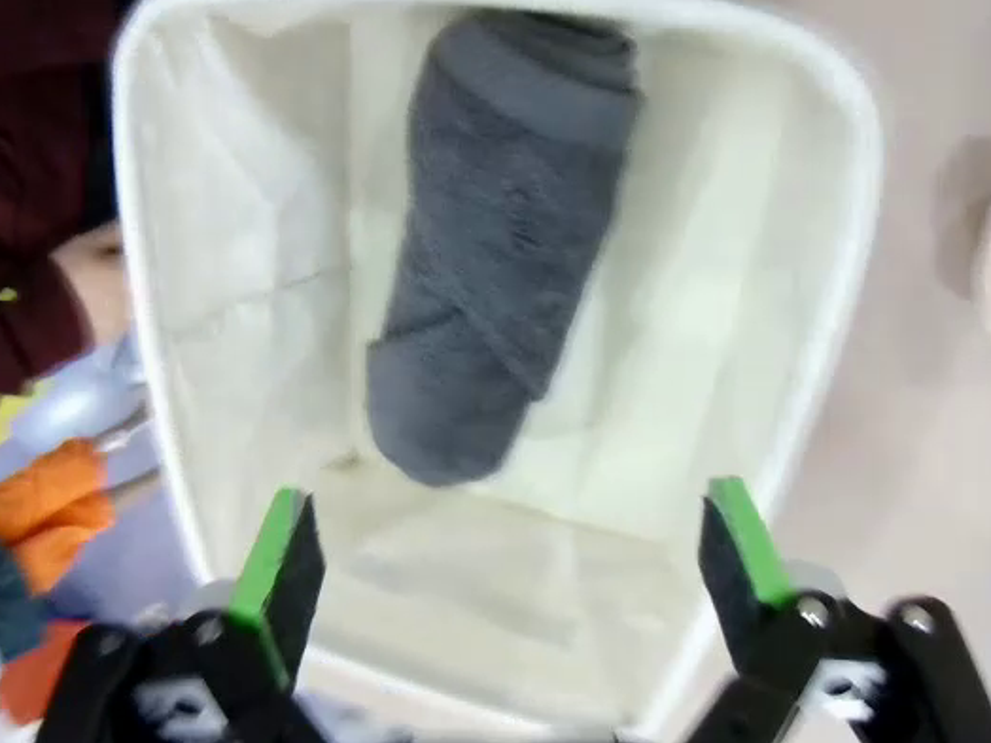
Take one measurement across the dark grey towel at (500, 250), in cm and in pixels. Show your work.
Physical size ≈ 7.2 cm
Edge pixels: (405, 227), (588, 272)
Size in the image = √((588 − 405)² + (272 − 227)²) = 188 px
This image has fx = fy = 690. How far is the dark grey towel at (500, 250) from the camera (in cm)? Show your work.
Depth = focal length × physical size ÷ size in the image = 690 × 7.2 ÷ 188 = 26.4 cm
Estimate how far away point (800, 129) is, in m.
0.243
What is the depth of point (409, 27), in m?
0.286
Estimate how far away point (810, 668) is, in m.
0.080
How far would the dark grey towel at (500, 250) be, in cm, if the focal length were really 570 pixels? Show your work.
Depth = focal length × physical size ÷ size in the image = 570 × 7.2 ÷ 188 = 21.8 cm
